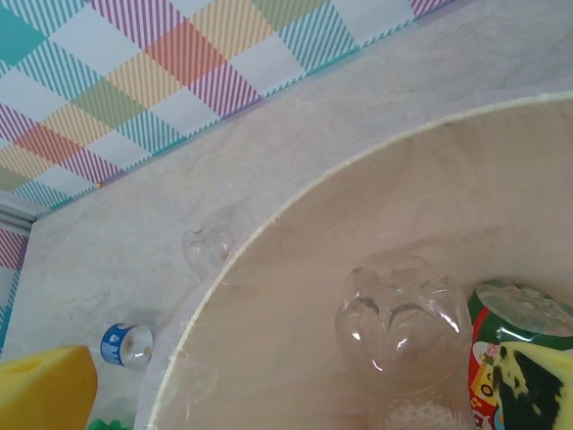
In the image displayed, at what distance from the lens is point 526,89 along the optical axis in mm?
427

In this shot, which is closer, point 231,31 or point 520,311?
point 520,311

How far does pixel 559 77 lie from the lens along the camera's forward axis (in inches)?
16.26

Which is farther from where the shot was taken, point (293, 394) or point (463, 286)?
point (463, 286)

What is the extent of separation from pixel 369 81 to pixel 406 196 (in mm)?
410

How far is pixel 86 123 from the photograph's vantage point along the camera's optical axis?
2.295ft

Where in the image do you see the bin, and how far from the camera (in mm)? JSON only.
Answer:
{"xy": [272, 224], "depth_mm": 170}

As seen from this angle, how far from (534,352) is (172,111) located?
2.263ft

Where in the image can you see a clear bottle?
[409,355]

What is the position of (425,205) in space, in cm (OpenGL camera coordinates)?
(6.6, 0.4, -18.9)

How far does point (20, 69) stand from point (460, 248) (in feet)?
2.154

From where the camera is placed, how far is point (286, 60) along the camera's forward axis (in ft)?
2.006

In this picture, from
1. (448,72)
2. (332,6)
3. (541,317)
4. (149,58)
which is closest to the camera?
(541,317)

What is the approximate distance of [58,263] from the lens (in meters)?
0.805

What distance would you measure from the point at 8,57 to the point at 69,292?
41.2 centimetres

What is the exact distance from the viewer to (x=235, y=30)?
0.559 m

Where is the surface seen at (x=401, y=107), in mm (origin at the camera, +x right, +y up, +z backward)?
(145, 135, -503)

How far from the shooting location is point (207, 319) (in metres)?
0.173

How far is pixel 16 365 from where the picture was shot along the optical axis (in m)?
0.081
